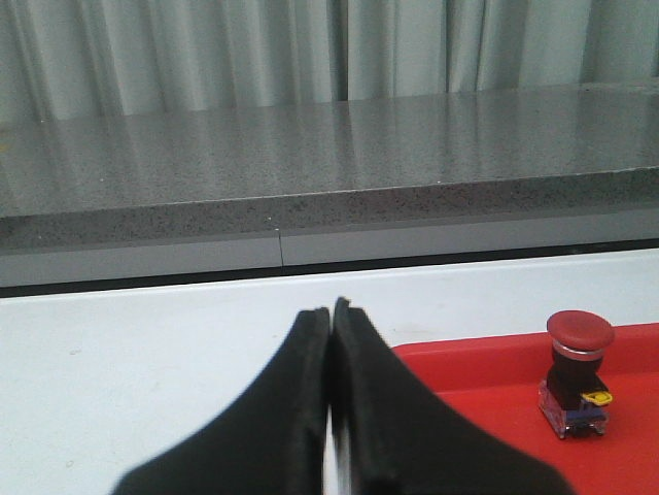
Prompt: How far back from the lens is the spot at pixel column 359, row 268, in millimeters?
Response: 585mm.

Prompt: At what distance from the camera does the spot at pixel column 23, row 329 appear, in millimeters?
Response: It's about 511mm away.

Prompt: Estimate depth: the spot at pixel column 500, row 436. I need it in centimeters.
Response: It's about 34.1cm away.

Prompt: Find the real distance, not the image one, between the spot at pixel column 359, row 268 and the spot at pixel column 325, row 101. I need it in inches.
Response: 24.0in

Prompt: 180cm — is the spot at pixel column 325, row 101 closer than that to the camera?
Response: yes

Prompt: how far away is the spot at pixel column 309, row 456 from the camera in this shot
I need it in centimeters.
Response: Close to 7.0cm.

